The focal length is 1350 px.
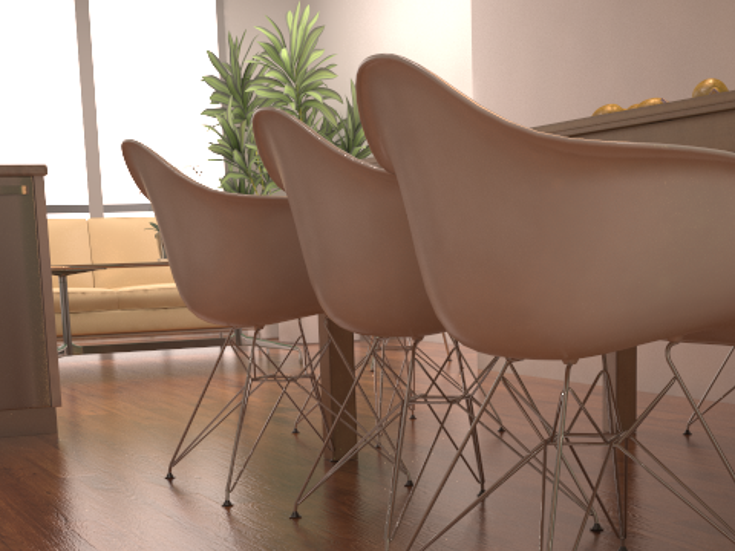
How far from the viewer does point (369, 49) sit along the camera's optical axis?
9386 millimetres

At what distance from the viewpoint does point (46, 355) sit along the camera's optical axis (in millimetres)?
4623

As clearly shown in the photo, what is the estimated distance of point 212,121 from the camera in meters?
10.2

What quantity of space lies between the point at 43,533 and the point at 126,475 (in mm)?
771

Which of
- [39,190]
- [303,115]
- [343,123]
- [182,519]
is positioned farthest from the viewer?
[303,115]

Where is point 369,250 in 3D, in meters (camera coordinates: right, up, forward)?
(0.00, 0.05, 2.62)

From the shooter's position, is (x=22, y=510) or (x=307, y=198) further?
(x=22, y=510)

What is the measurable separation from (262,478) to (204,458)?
0.44m

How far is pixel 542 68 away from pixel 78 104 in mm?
4706

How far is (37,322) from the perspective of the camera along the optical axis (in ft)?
15.1

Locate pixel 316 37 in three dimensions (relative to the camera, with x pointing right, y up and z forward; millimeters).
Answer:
(-316, 1447, 8790)

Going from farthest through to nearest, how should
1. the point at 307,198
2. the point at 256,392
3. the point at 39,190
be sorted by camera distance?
1. the point at 256,392
2. the point at 39,190
3. the point at 307,198

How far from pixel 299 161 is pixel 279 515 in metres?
0.83

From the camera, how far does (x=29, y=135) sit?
9671 mm

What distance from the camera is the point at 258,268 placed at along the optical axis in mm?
3215

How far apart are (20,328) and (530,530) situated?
2384mm

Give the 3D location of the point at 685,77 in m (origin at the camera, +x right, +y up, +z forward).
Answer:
(1.16, 0.71, 5.11)

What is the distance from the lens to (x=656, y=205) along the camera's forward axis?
193 centimetres

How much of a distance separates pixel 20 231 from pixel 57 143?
5.31m

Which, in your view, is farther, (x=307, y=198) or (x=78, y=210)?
(x=78, y=210)

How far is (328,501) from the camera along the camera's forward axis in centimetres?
318

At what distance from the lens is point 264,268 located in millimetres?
3216

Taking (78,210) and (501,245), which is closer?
(501,245)
